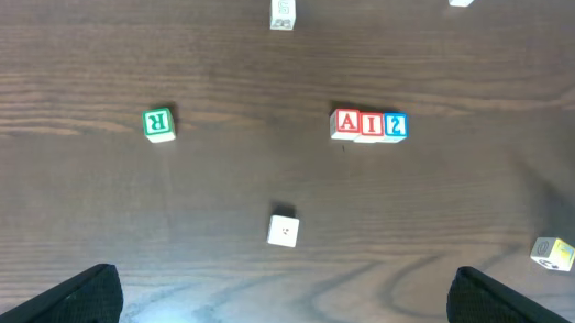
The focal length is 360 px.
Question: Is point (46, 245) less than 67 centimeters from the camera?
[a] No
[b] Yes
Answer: [b]

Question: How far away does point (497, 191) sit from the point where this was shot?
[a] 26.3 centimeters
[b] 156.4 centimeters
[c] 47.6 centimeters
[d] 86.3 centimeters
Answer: [c]

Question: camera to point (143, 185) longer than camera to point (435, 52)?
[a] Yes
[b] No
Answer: [b]

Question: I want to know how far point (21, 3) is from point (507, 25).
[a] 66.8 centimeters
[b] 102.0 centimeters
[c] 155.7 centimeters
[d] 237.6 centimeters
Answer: [a]

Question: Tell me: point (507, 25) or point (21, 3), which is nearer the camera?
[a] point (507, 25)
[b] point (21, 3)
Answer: [b]

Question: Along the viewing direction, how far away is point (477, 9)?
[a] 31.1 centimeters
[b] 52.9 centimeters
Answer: [b]

